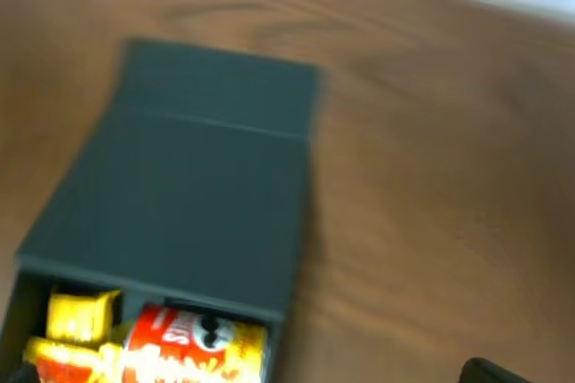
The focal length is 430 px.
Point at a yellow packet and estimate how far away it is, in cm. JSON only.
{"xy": [78, 312], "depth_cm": 35.0}
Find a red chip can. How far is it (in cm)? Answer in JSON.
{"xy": [196, 354], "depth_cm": 30.5}
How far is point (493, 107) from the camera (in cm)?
40.0
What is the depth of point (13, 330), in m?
0.324
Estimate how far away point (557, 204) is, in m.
0.382
